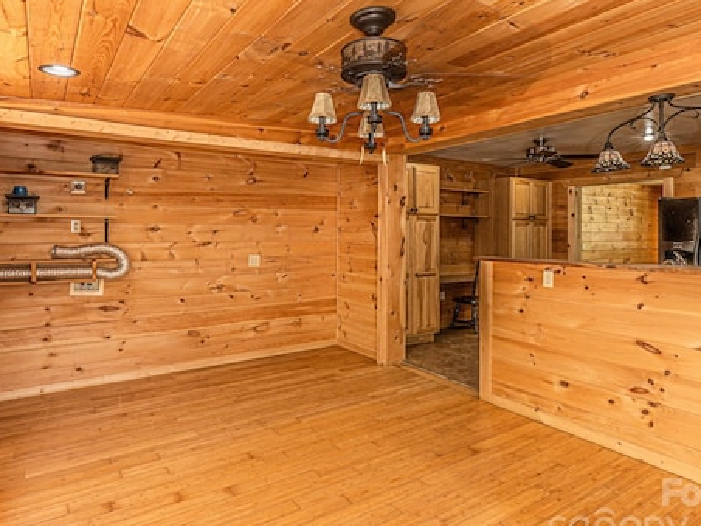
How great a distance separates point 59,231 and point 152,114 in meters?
1.48

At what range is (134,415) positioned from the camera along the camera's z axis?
11.4 ft

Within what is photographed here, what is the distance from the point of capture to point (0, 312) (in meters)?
3.68

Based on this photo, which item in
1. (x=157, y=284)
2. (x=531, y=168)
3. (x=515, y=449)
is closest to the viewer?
(x=515, y=449)

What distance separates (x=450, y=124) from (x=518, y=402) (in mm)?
2244

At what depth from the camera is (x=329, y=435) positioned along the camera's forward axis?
10.6 feet

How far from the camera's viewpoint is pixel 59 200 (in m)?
3.82

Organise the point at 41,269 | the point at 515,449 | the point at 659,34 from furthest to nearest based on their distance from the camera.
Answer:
the point at 41,269 → the point at 515,449 → the point at 659,34

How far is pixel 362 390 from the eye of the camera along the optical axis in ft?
13.5

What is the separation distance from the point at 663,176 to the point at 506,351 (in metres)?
3.19

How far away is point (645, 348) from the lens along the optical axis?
2960 millimetres

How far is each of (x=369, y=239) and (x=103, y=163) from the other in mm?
2733

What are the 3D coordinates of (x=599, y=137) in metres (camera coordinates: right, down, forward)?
(2.59, -1.33, 4.84)

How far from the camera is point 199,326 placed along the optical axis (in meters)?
4.63

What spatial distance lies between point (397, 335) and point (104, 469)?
2.95 m

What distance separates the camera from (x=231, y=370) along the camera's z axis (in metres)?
4.59

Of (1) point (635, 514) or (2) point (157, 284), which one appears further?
(2) point (157, 284)

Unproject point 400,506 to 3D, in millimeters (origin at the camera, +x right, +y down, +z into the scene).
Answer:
(252, 1251, 2437)

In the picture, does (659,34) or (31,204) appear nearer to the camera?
(659,34)

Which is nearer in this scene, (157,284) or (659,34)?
(659,34)

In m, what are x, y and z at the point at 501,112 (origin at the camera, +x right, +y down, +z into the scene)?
(1.06, -1.07, 3.20)

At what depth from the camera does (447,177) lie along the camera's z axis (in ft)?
20.6

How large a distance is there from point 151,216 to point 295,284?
1758mm
